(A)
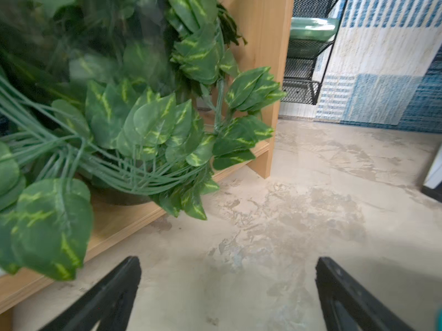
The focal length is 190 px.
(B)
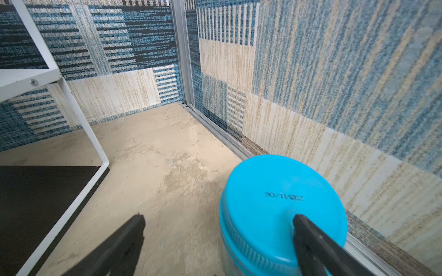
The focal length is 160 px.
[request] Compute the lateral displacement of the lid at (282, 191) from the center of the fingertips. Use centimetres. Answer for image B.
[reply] 5.0 centimetres right
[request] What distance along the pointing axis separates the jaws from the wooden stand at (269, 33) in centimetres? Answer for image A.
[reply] approximately 18.6 centimetres
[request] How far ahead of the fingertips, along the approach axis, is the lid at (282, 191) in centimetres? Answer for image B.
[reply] approximately 3.0 centimetres
